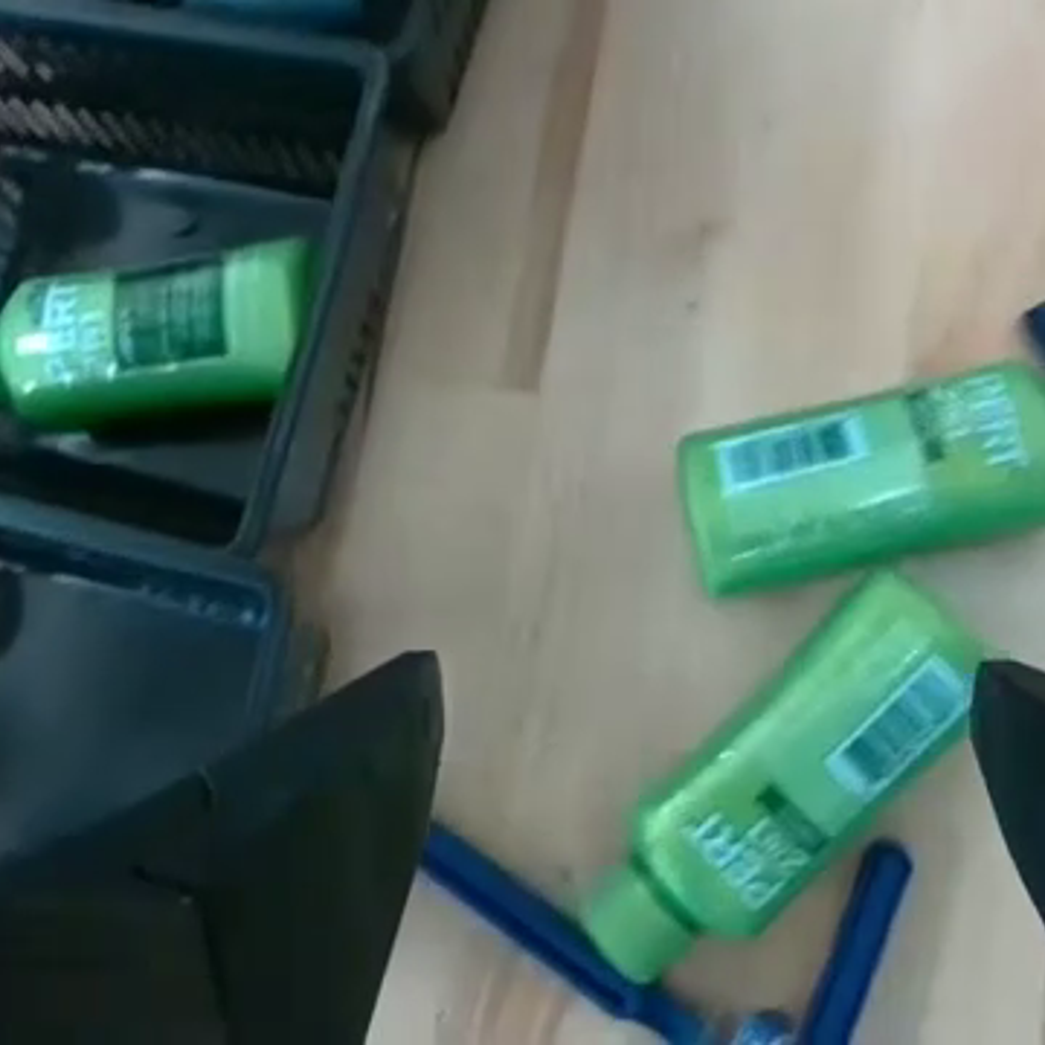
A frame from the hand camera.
- To move the bright green tube toward the frame edge it is already nearest, should the wrist yaw left or right?
[a] right [b] left
- [b] left
- Suppose a toy car drives from the bright green tube straight to the photo's left side. Does it have to cross the middle of the photo?
[a] no [b] yes
- [b] yes
